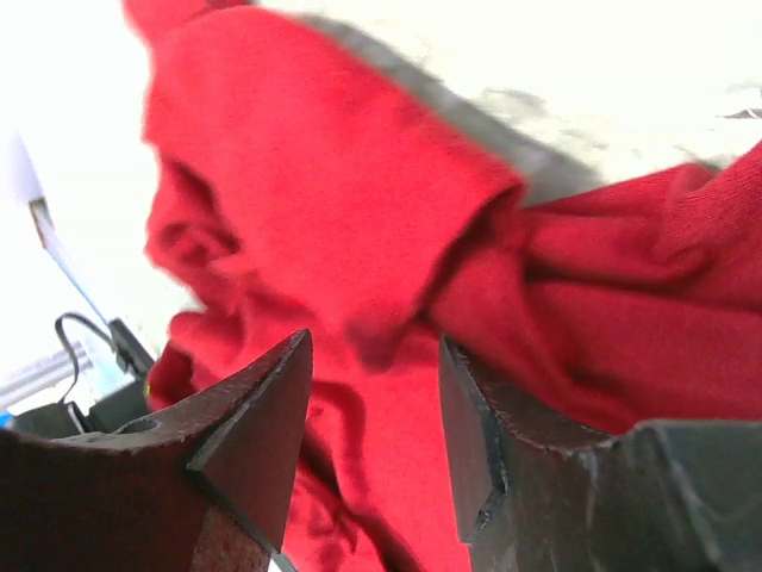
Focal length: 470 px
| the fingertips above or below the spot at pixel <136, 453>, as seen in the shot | above |
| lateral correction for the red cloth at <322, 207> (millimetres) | 16 to the left |
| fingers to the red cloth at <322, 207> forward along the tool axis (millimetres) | 28 |
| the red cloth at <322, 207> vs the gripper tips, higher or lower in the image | higher |
